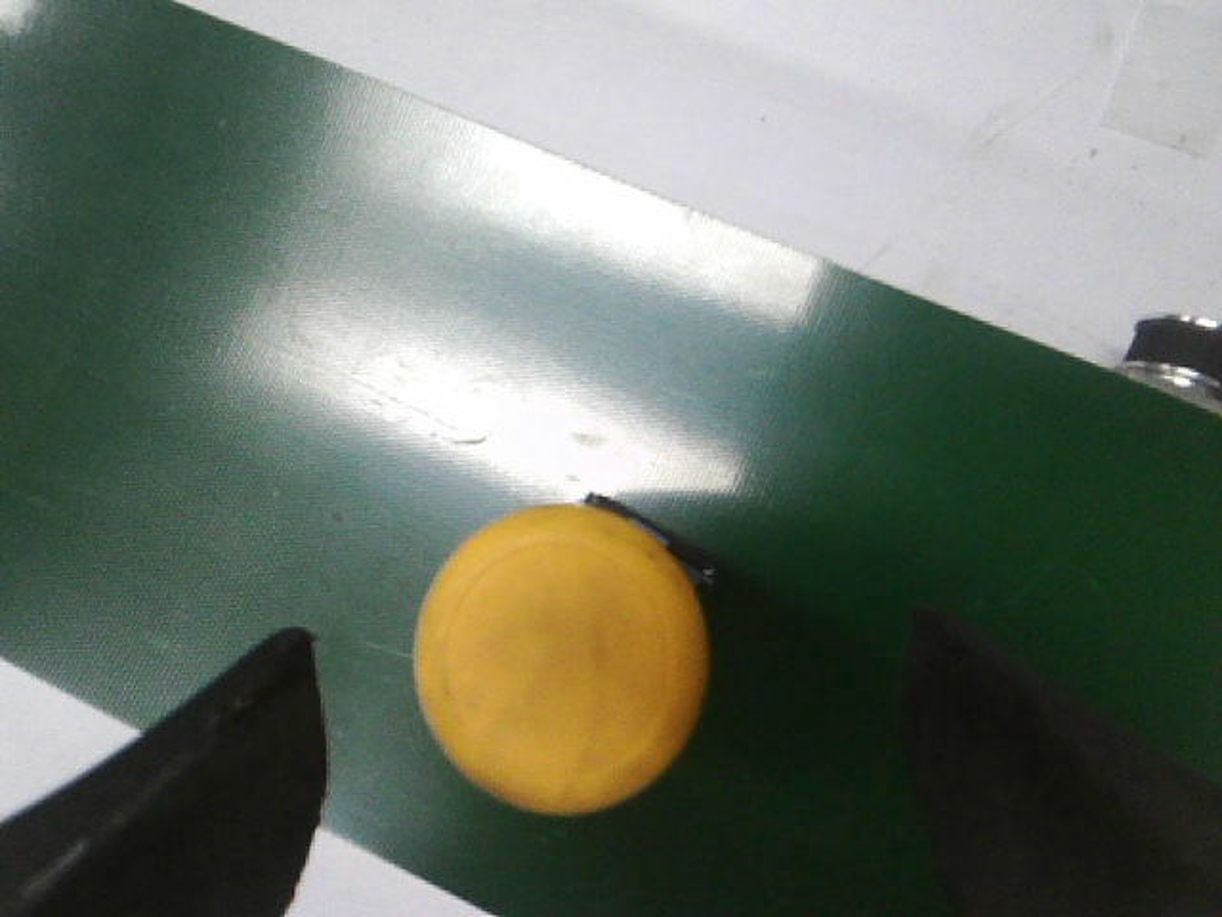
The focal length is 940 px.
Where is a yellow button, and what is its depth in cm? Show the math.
Pixel: (562, 644)
Edges: (561, 507), (561, 812)
Span in the image = 812 - 507 = 305 px
True span ~ 3.9 cm
Depth = focal length * true span / span in the image = 940 * 3.9 / 305 = 12.0 cm
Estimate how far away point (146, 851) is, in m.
0.074
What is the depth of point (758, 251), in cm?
19.8
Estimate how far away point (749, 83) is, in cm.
27.9
